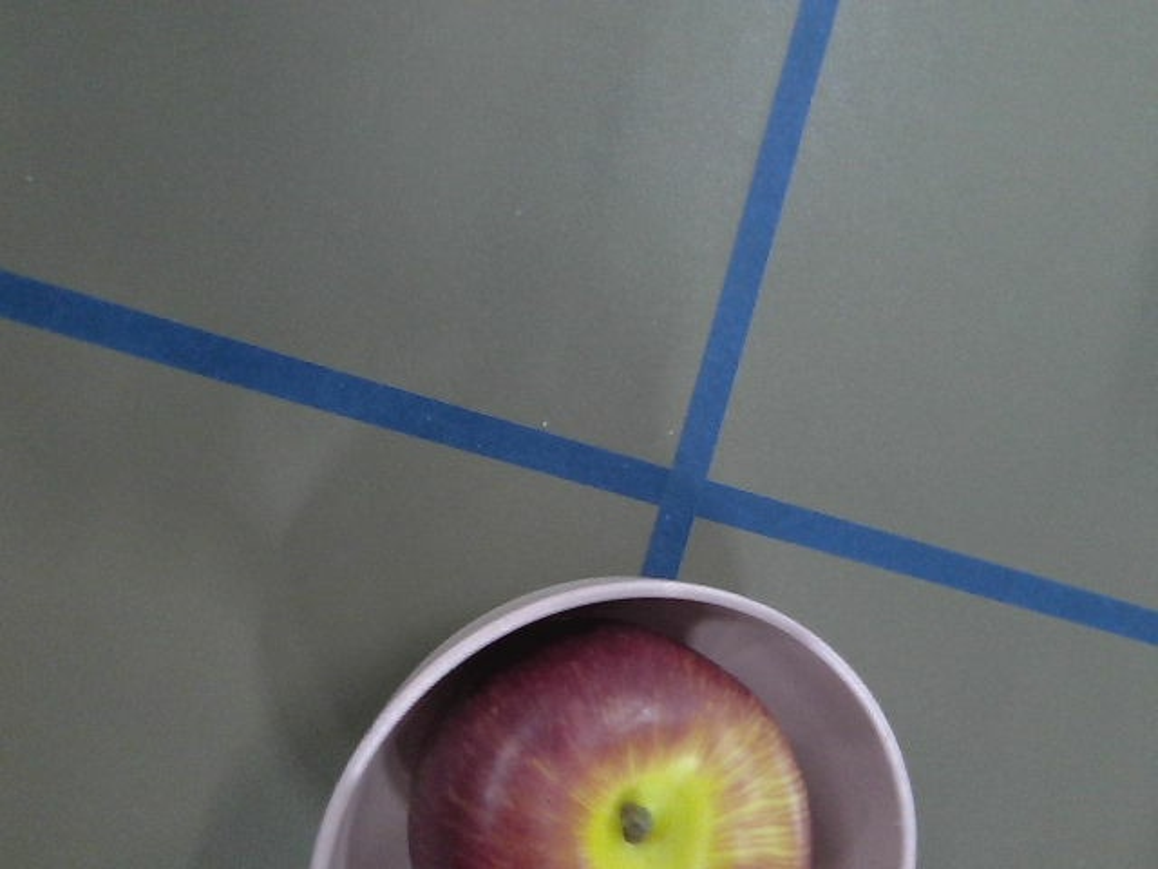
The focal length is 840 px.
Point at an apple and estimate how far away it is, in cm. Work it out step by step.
Pixel: (608, 752)
Edge pixels: (427, 745), (787, 745)
Size in pixels = 787 - 427 = 360 px
Physical size ~ 7.7 cm
Depth = focal length * physical size / size in pixels = 840 * 7.7 / 360 = 18.0 cm
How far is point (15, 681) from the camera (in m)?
0.189
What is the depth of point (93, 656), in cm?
19.2
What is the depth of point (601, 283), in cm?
21.1
